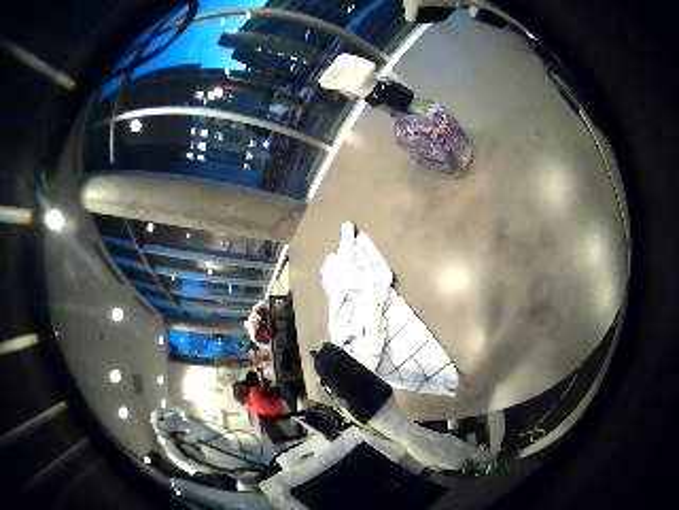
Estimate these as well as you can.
Using depth, how far is the point at (436, 300) from the point at (206, 324)?
A. 263 in B. 157 in
A.
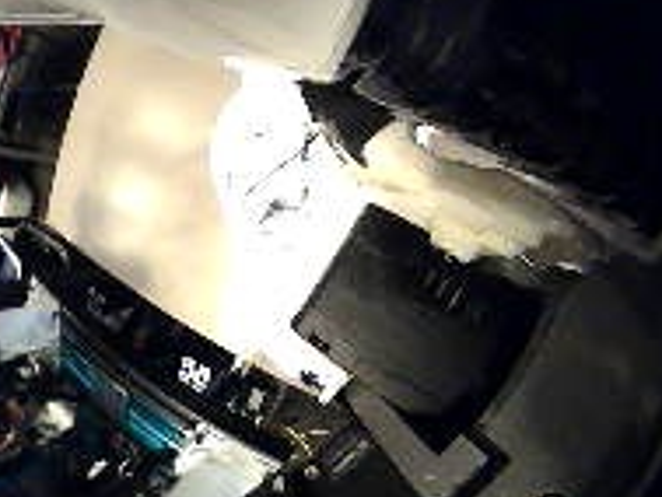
Using depth, how far is the point at (155, 379) from the point at (183, 302)?
A. 4 in B. 7 in C. 5 in
C.
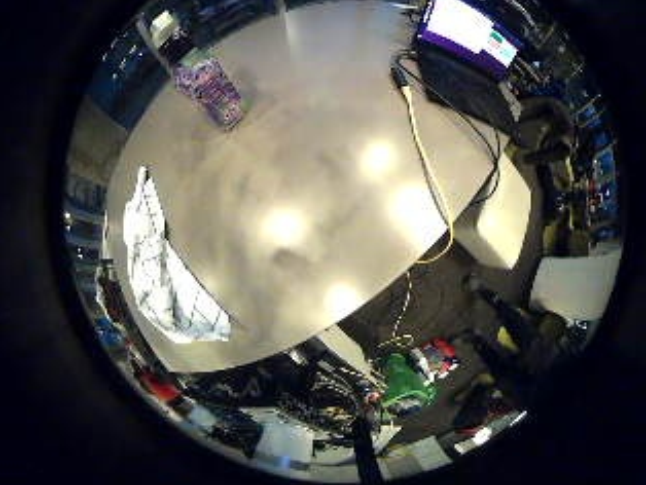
Using depth, how far is the point at (406, 138) from the point at (223, 247)?
A. 8 in B. 14 in
B.
